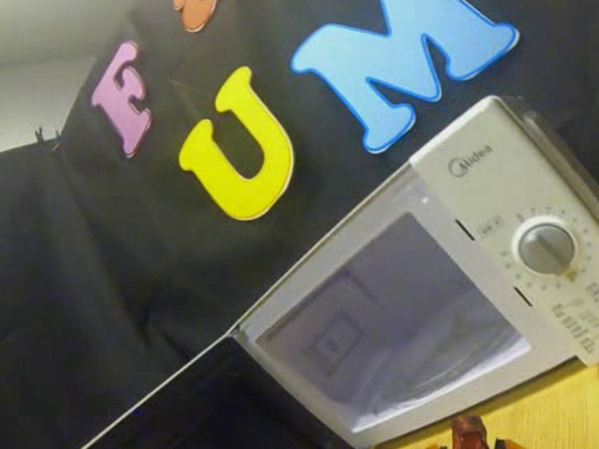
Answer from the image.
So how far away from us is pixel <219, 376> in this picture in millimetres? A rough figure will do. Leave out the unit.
449
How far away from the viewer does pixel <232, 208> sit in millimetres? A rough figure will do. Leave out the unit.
1020
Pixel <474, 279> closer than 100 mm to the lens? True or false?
False.
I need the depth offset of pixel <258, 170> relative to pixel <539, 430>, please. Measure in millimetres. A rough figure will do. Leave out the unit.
672
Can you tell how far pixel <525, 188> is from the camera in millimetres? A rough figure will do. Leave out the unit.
266
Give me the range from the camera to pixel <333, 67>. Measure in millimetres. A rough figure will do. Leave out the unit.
804
